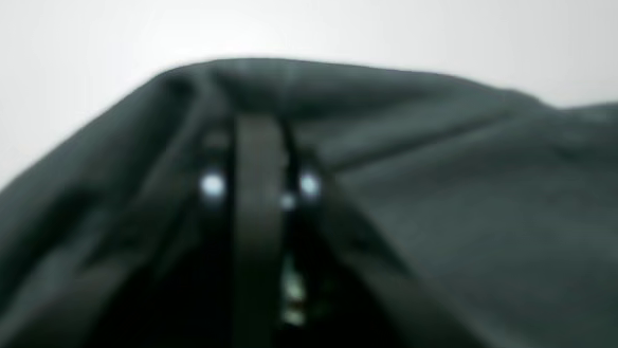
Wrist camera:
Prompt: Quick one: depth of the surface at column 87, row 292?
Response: roughly 72mm

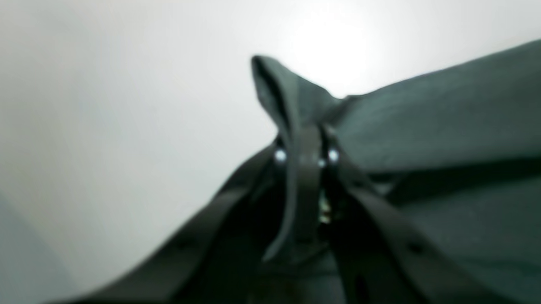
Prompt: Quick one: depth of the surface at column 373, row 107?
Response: roughly 165mm

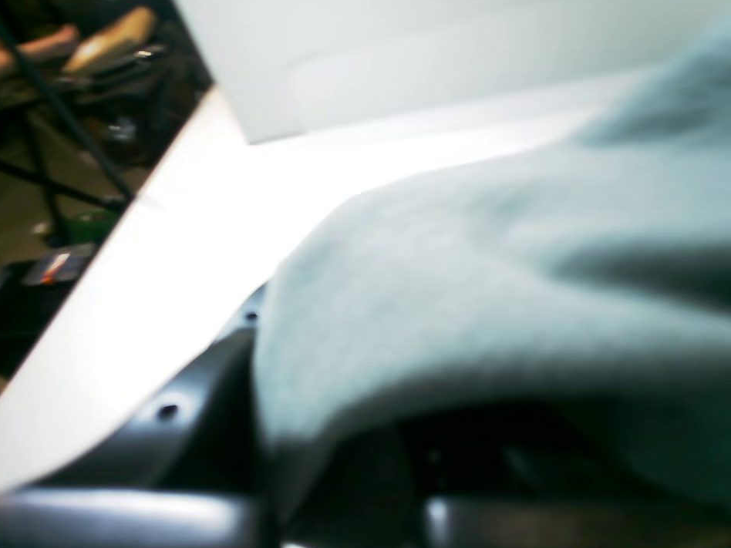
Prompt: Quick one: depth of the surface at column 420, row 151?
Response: roughly 529mm

